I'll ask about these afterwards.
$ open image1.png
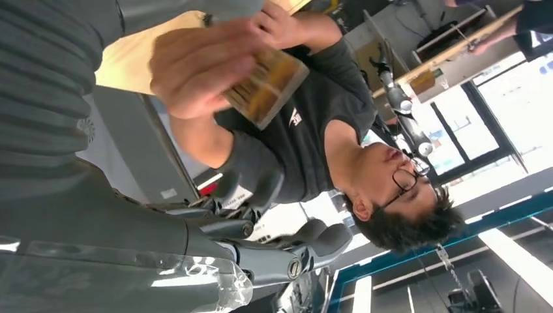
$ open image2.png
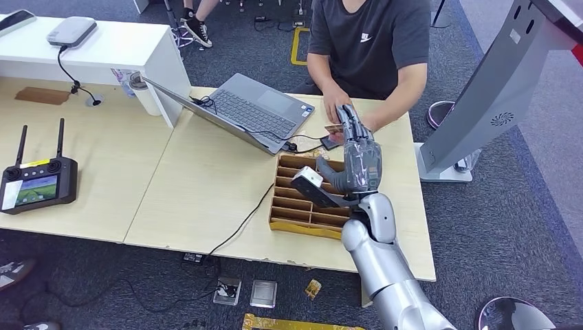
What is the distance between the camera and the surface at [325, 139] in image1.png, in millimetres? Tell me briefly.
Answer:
About 772 millimeters.
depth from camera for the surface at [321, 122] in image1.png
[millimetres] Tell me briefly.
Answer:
Roughly 778 millimeters.
